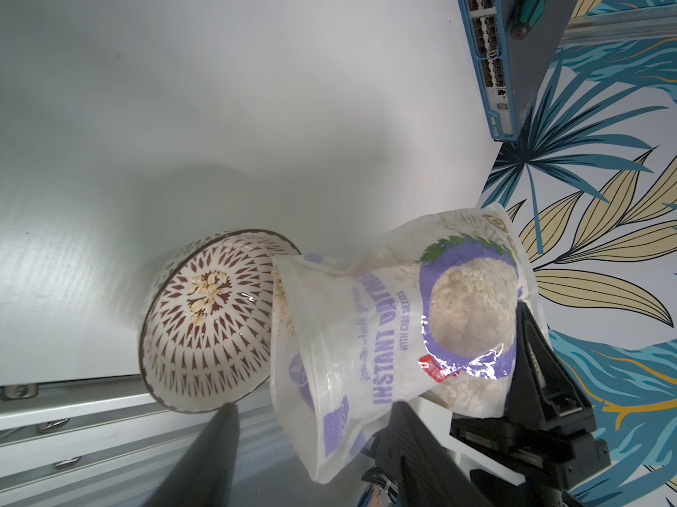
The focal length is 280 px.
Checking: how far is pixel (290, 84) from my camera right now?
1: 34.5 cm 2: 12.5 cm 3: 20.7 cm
3
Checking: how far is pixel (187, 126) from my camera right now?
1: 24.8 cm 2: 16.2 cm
2
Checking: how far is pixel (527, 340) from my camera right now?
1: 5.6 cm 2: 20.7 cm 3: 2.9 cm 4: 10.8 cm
2
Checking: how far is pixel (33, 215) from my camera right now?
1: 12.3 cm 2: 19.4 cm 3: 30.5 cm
1
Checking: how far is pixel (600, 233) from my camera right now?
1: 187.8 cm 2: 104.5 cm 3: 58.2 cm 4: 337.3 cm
3
